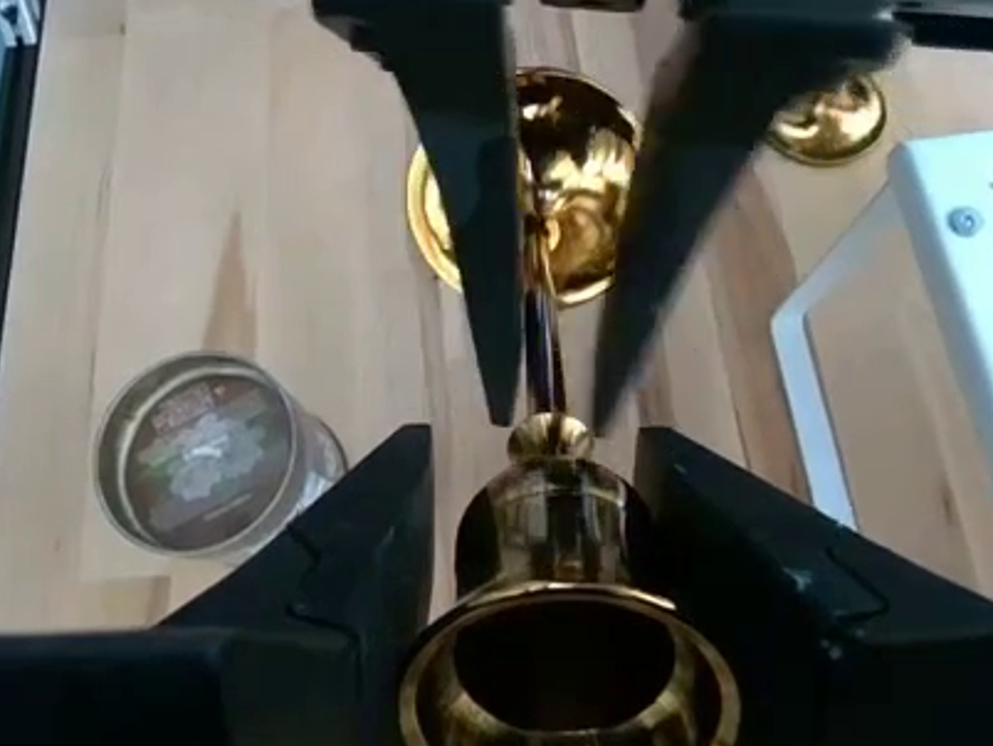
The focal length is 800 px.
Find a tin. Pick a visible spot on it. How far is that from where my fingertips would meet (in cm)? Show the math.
Where the fingertips would meet: at (551, 454), depth ≈ 10.9 cm
Tin: at (218, 458), depth ≈ 31.1 cm
Forward = object depth - fingertip depth = 31.1 - 10.9 = 20.2 cm
Right of the fingertips ≈ -11.0 cm
Down from the fingertips ≈ 3.6 cm
Total distance = √(forward² + right² + down²) = √(20.2² + (-11.0)² + 3.6²) = 23.3 cm
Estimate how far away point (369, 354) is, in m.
0.396
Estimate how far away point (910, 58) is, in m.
0.434
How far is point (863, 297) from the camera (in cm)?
38.8
